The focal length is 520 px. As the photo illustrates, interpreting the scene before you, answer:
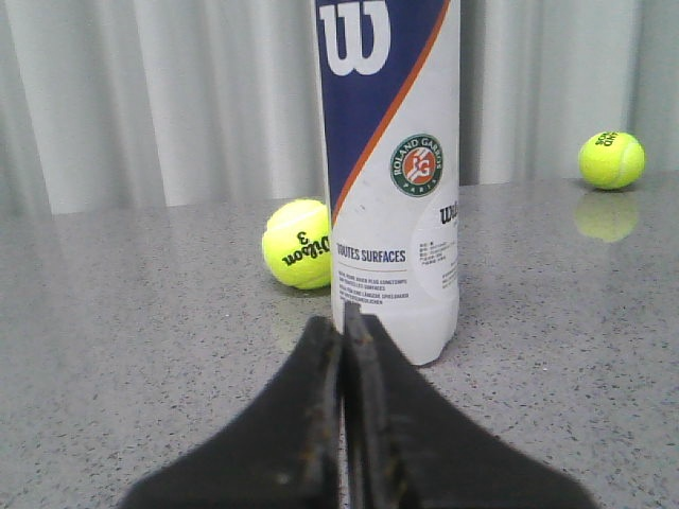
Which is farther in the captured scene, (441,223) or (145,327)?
(145,327)

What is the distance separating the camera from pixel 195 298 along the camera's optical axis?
39.8 centimetres

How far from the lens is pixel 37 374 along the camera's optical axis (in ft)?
1.029

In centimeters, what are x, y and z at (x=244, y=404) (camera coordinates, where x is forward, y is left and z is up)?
(27.0, 5.0, -9.0)

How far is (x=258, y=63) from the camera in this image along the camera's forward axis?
0.627 metres

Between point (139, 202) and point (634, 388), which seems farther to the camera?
point (139, 202)

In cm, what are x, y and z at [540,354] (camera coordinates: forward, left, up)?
(29.6, -11.3, -7.0)

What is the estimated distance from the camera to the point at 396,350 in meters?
0.099

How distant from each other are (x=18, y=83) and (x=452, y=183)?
58.6cm

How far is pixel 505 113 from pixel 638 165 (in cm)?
16.0

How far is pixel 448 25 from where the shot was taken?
23.8 centimetres

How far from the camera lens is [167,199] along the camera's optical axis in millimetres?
678

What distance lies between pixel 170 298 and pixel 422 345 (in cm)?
21.3

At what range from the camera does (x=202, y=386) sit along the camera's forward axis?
0.950 ft

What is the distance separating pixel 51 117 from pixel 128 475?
530 mm

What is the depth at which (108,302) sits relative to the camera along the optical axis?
403 mm

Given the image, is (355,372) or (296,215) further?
(296,215)

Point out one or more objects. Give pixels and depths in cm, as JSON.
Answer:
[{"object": "tennis can", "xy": [390, 170], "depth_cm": 24.9}]
